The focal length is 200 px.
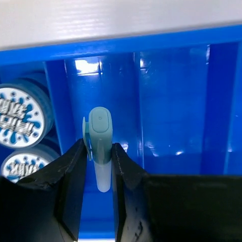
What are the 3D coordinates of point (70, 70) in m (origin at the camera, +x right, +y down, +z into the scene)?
(-0.059, -0.059, 0.226)

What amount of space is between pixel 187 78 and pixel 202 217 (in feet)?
0.722

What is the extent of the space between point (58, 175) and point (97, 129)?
0.052m

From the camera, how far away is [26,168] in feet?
0.629

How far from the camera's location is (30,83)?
0.582 feet

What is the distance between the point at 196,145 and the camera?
0.855ft

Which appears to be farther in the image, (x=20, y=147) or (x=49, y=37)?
(x=49, y=37)

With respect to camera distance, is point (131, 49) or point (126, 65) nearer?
point (131, 49)

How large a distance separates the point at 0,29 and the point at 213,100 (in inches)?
9.93

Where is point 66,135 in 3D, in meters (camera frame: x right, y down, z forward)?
(-0.060, 0.016, 0.215)

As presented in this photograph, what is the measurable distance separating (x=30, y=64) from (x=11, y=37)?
0.039 meters

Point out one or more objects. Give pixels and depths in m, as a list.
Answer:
- pale blue bar [100,136]: 0.127 m
- blue tray [172,116]: 0.247 m

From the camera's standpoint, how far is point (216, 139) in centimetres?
22.4

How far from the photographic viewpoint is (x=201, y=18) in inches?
8.43

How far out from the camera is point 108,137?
0.424 feet

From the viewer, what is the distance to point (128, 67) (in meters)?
0.227

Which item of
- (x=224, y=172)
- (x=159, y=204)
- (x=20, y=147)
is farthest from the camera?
(x=224, y=172)

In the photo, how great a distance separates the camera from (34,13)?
21.0 cm
